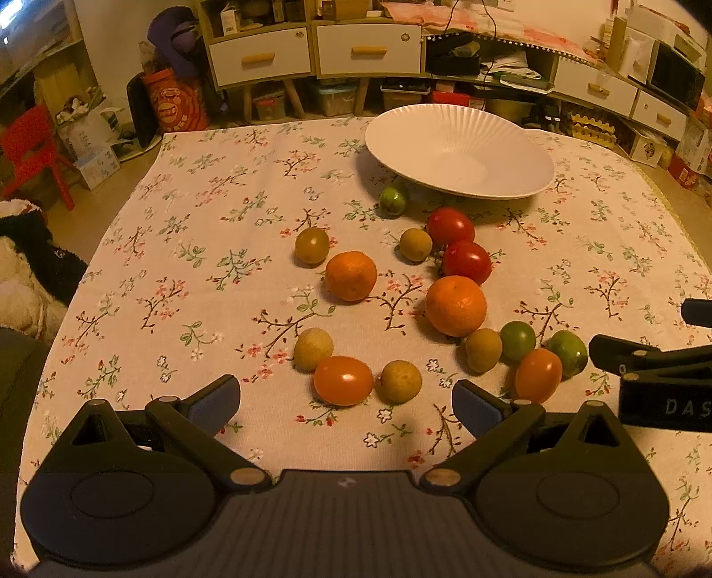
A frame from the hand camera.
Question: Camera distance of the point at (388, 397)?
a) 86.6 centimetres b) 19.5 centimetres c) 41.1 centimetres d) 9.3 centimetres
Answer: b) 19.5 centimetres

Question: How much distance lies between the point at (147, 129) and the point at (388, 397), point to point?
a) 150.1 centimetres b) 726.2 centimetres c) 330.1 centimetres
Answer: a) 150.1 centimetres

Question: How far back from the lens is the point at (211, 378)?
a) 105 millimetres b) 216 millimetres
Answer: b) 216 millimetres

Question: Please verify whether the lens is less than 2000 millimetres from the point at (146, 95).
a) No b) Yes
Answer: b) Yes

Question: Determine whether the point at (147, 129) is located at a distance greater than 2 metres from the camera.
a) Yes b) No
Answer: b) No

